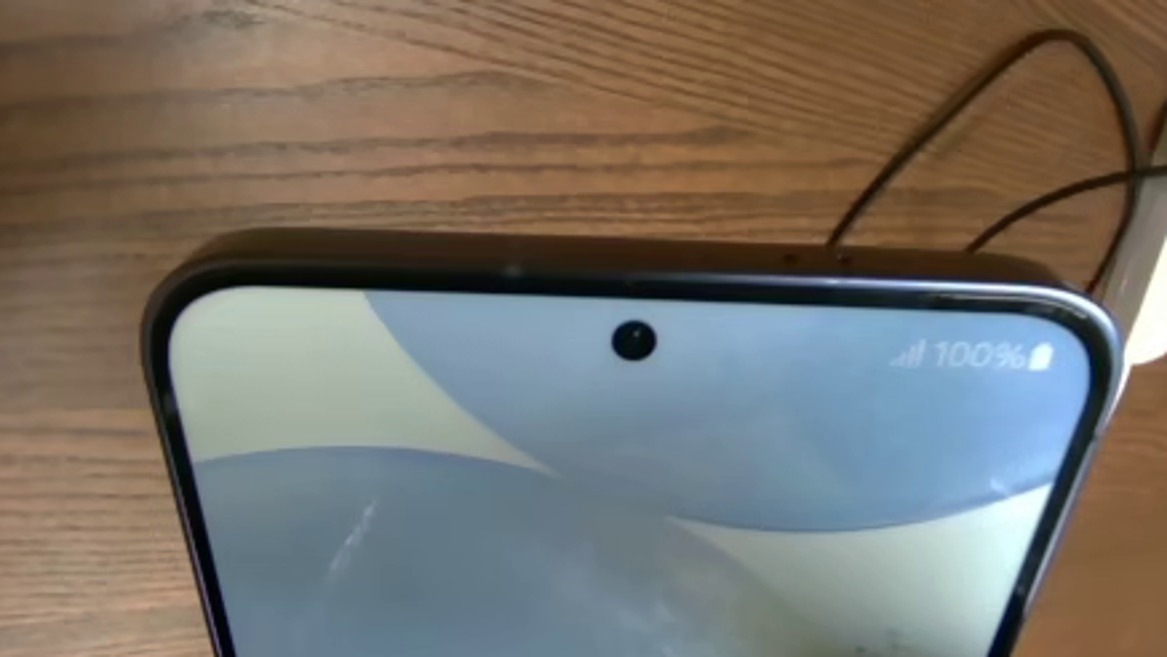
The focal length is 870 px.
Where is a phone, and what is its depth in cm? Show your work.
Pixel: (626, 514)
Opposite edges: (196, 564), (1045, 564)
Span in pixels = 1045 - 196 = 849 px
True span ~ 7.3 cm
Distance from the camera = focal length * true span / span in pixels = 870 * 7.3 / 849 = 7.5 cm
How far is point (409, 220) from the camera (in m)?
0.284
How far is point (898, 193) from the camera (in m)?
0.396
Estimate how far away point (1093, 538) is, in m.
0.654
